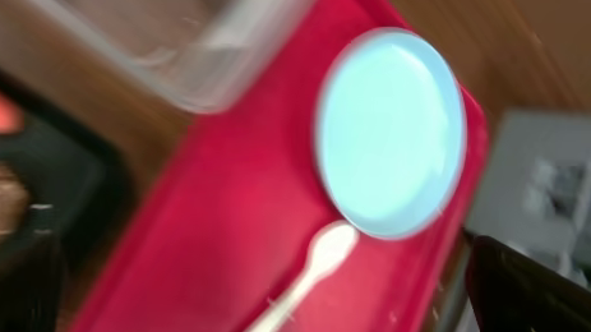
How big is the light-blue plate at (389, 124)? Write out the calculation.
Actual span: about 19.0 cm
Opposite edges: (390, 28), (390, 238)
Span in pixels = 238 - 28 = 210 px
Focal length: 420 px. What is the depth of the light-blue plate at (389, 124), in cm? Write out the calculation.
Distance = focal length * actual span / span in pixels = 420 * 19.0 / 210 = 38.0 cm
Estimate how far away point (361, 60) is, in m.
0.372
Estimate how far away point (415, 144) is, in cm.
41.1
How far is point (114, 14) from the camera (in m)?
0.269
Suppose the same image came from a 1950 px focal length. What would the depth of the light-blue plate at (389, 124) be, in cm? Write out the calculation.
Distance = focal length * actual span / span in pixels = 1950 * 19.0 / 210 = 176.4 cm
